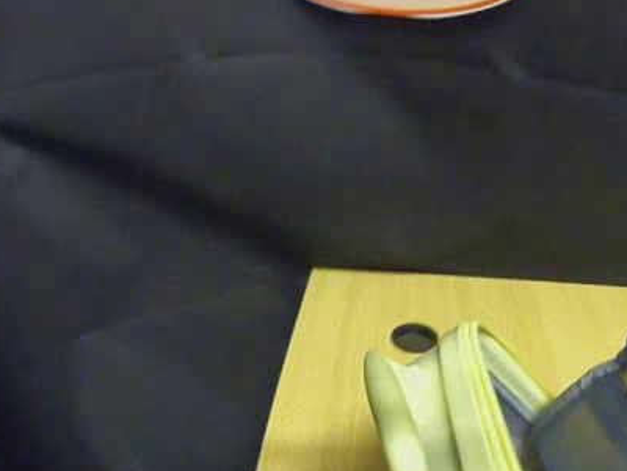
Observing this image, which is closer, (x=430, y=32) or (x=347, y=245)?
(x=430, y=32)

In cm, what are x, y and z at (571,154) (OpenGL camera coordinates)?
(28.3, 11.3, -50.1)

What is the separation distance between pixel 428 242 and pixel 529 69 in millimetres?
274

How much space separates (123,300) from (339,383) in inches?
12.75

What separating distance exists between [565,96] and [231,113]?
1.177ft

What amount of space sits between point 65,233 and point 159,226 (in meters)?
0.125

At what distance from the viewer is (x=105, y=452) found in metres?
0.610

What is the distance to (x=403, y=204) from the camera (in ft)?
1.939

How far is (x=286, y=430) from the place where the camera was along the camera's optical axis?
40.3 centimetres

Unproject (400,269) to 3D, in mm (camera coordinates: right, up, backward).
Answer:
(115, -50, -651)

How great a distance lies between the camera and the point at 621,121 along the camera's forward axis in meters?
0.461

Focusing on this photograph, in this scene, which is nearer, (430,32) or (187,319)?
(430,32)

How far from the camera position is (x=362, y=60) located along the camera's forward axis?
49.3 cm

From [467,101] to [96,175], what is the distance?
43.9 cm

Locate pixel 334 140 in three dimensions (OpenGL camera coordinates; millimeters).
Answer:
(20, 121, -552)

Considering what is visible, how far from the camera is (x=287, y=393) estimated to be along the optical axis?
449 mm

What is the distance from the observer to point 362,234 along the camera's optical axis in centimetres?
62.5

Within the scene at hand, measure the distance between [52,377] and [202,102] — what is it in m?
0.428

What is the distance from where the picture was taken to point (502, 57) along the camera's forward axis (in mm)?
457

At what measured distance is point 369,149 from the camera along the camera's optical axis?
0.554 meters
